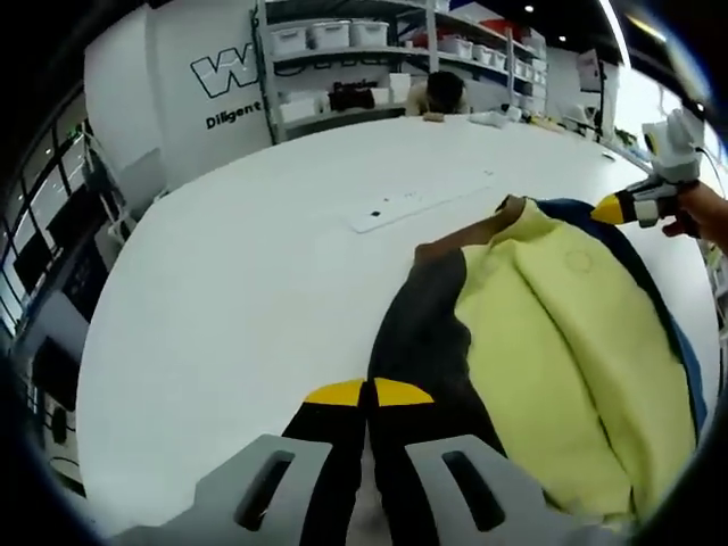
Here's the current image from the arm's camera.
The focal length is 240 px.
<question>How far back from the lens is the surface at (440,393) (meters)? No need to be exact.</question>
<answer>Maybe 0.11 m.</answer>
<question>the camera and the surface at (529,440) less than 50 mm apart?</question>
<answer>no</answer>
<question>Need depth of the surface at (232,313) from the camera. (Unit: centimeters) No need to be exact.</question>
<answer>18 cm or so.</answer>
